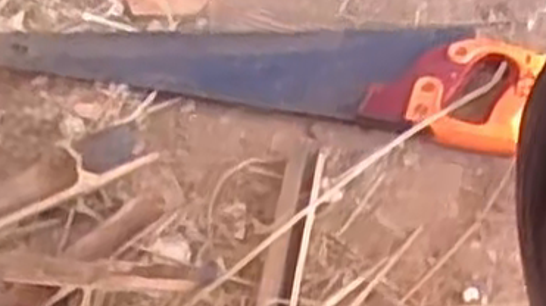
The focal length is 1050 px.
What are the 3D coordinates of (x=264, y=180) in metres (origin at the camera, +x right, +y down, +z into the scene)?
(-0.008, 0.024, 0.934)

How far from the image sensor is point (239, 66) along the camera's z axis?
1.007 metres

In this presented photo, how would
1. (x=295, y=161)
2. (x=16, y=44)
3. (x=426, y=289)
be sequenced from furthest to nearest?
(x=16, y=44) → (x=295, y=161) → (x=426, y=289)

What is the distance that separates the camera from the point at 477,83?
100.0 centimetres

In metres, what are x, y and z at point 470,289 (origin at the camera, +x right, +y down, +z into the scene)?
(0.162, 0.112, 0.851)

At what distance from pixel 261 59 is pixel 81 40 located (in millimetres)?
175

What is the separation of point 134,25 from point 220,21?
84 mm

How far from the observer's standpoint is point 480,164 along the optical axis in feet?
3.100

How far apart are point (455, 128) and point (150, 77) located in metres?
0.291

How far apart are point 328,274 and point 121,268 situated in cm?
18.4

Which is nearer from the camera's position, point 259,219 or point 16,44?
point 259,219

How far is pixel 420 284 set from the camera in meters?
0.856

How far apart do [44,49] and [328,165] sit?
306 mm

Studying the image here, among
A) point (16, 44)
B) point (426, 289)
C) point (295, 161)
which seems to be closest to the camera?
point (426, 289)

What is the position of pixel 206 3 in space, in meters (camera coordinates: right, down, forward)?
(-0.067, -0.153, 1.097)

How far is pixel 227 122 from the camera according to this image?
0.975 metres

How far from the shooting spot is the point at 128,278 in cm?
78.5

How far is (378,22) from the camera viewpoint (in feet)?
3.500

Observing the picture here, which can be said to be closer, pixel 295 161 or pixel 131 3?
pixel 295 161

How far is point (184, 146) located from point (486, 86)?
0.284 metres

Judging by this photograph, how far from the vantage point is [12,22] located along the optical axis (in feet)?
3.547

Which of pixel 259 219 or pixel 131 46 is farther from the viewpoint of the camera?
pixel 131 46

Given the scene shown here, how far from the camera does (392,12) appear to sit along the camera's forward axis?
108.2 cm
